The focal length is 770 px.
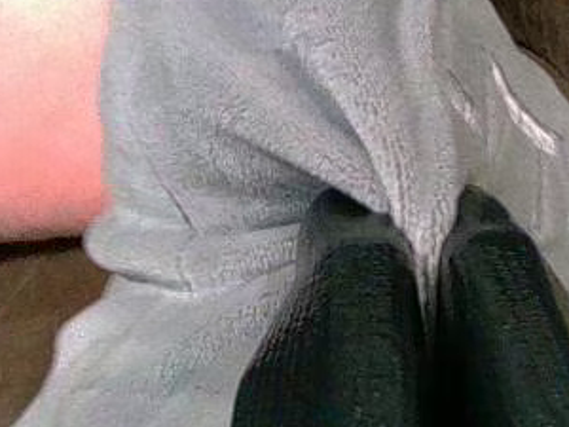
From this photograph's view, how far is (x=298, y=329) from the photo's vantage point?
0.071 meters

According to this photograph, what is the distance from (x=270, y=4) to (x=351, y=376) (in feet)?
0.204

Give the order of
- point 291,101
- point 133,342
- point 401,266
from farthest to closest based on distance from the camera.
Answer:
point 133,342
point 291,101
point 401,266

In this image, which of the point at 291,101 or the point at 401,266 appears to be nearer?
the point at 401,266

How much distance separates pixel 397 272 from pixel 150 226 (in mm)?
66

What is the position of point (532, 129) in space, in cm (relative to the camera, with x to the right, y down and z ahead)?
(4.9, -1.6, 14.8)

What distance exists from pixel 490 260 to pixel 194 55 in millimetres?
61

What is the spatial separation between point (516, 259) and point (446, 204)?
15 mm

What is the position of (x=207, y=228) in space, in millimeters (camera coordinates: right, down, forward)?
(-12, 2, 122)

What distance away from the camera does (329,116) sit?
0.096m

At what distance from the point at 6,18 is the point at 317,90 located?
63.4 centimetres

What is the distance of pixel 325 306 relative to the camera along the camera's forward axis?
0.071 meters

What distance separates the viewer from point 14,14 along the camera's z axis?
0.661 metres

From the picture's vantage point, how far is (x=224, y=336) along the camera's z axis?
0.360 feet

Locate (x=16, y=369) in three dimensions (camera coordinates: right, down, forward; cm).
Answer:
(-22.7, 13.0, 68.5)

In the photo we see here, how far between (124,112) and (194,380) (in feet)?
0.151

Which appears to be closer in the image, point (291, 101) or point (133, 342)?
point (291, 101)

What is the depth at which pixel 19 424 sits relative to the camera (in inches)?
5.10

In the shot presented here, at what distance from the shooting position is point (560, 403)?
0.061m

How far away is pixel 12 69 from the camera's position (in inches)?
25.82

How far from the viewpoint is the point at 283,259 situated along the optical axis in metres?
0.110

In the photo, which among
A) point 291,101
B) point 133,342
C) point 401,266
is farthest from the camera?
point 133,342
